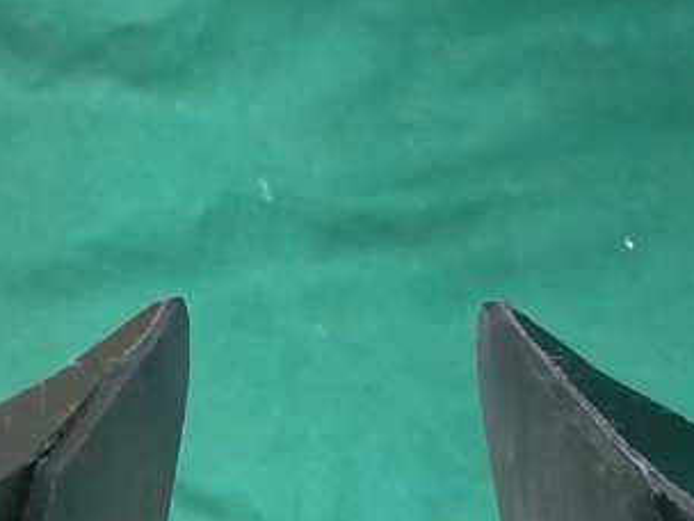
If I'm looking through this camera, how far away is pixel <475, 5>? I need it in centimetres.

18.1 cm

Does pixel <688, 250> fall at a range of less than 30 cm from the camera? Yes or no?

yes

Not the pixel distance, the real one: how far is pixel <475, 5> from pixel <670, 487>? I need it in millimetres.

129 mm

